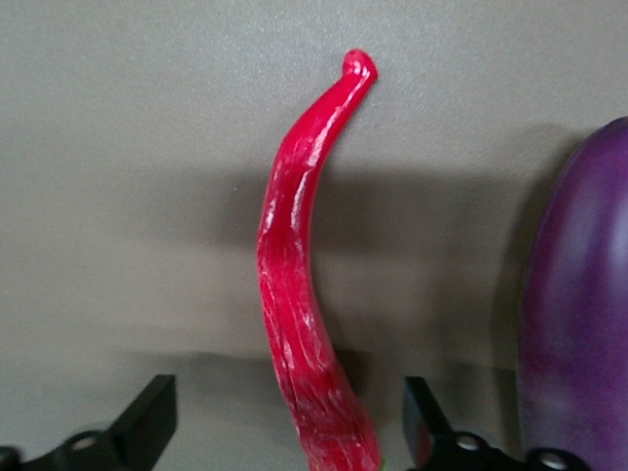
<question>The chili at [303, 293] is how far from the camera, in cm?</question>
<answer>14.3 cm</answer>
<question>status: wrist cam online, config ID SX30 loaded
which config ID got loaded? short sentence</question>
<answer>The loaded config ID is SX30.</answer>
<question>Based on this photo, what's the distance between the purple eggplant at [585, 313] and pixel [79, 111], in cm?</question>
<answer>18.0 cm</answer>
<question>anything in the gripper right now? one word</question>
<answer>Nothing</answer>
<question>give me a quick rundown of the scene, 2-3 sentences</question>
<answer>A glossy red chili lies on a plain greyish surface, with part of a purple eggplant at the right edge. Two black gripper fingers show at the bottom of the view. Soft shadows fall across the surface.</answer>
<question>Checking: how far is the purple eggplant at [585, 313] from my camera right now, in cm?</question>
<answer>11.8 cm</answer>
<question>What distance is there between pixel [449, 202] and the chili at [303, 293], in cm?</question>
<answer>6.1 cm</answer>
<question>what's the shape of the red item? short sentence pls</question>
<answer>It's long, thin and slightly curved, narrowing toward the top.</answer>
